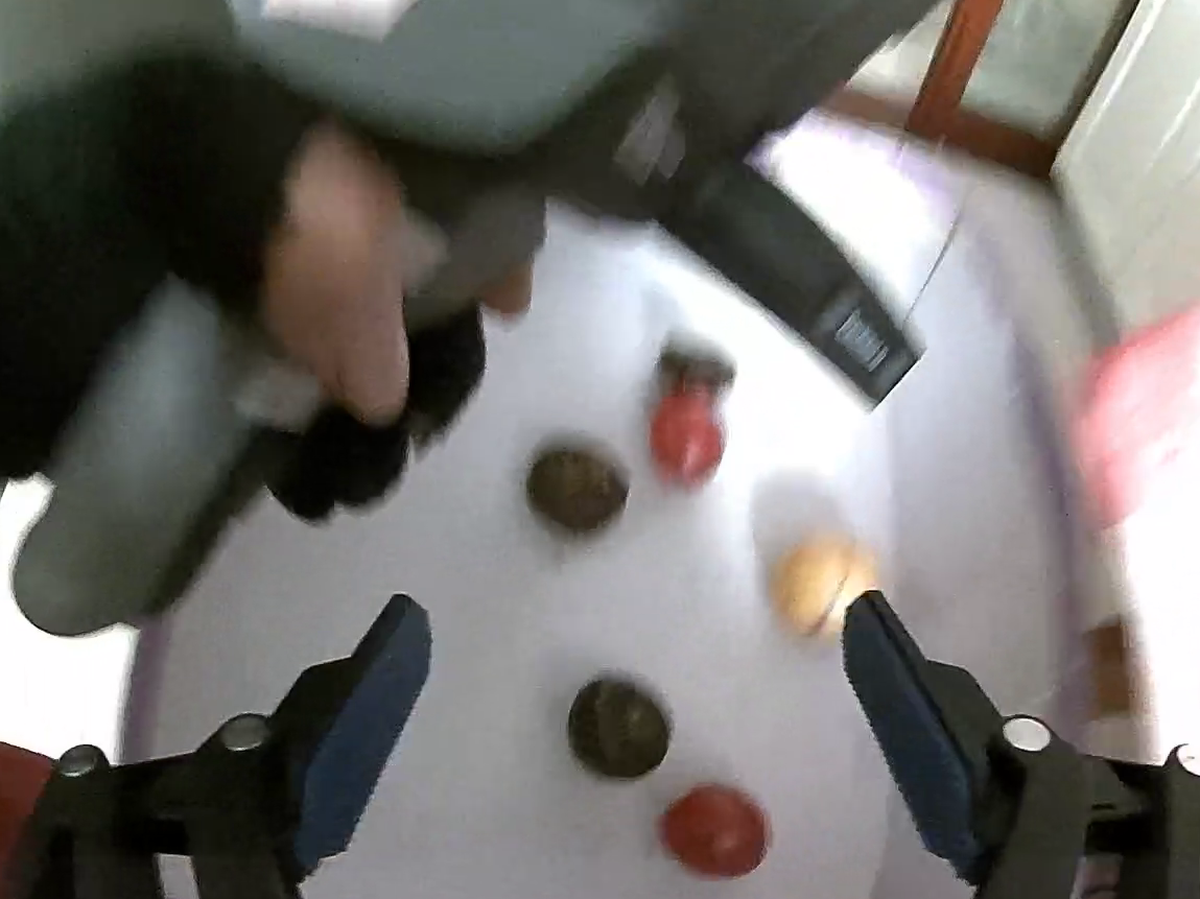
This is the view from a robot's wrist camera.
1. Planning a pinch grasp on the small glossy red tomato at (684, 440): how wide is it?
3.2 centimetres
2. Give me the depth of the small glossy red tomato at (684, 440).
27.0 centimetres
